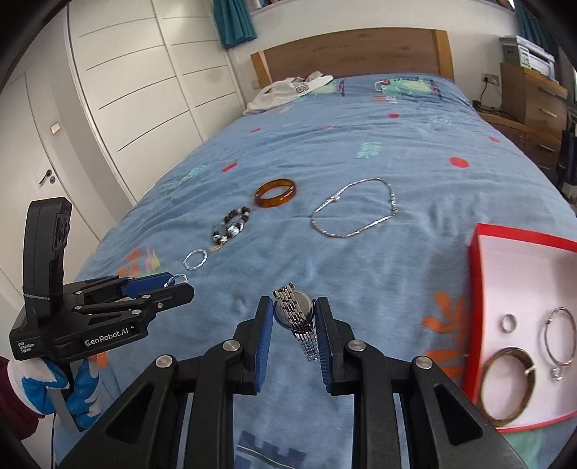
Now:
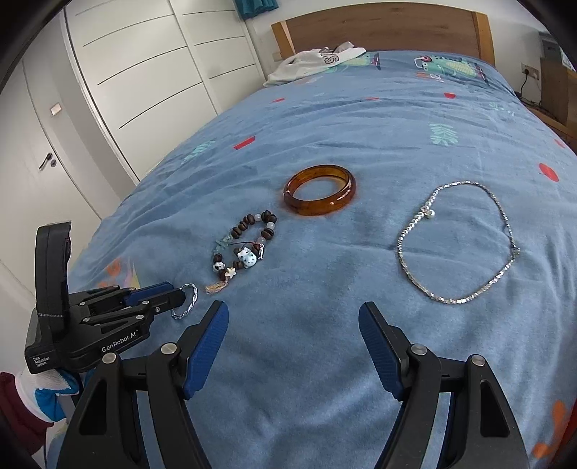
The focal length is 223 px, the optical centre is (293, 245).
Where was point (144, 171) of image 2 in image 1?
[140, 192]
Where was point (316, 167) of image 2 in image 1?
[274, 181]
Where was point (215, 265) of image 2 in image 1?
[215, 236]
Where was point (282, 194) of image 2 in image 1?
[253, 198]
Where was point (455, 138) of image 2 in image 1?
[377, 151]
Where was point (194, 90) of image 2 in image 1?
[182, 118]
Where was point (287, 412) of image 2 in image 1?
[253, 296]
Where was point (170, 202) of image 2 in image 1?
[178, 208]
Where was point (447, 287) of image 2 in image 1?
[338, 230]
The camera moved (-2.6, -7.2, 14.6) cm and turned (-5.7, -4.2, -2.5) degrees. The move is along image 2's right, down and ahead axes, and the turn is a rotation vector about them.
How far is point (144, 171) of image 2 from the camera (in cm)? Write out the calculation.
Match in image 1: (140, 192)
Lens distortion: too large to triangulate
Estimated depth: about 91.5 cm
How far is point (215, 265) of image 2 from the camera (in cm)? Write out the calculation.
Match in image 1: (215, 236)
Lens distortion: small
With the camera's turn undone = (215, 236) rotated by (5.7, 4.2, 2.5) degrees = (233, 211)
Disparity in y = 211 - 265 = -54 px
Pixels from centre = 211 - 245 = -34 px
Depth = (focal length * move down - pixels from centre * move ahead) / disparity = (223 * (-7.2) - (-34) * 14.6) / (-54) = (-1605.6 - (-496.4)) / (-54) = -1109.2 / (-54) = 20.5 cm
